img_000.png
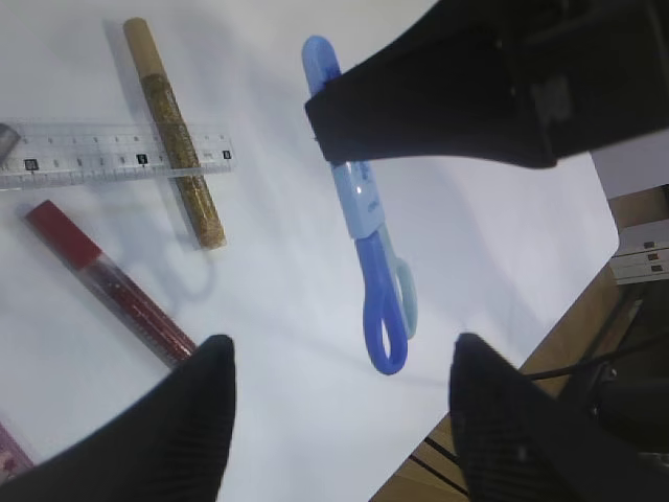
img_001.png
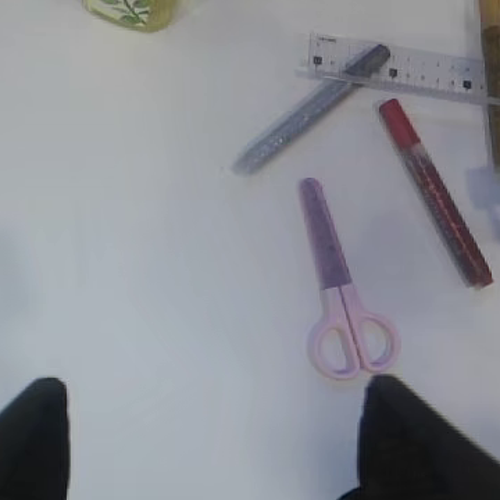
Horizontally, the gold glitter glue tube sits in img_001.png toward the right.
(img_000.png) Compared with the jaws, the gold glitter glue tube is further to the left in the image.
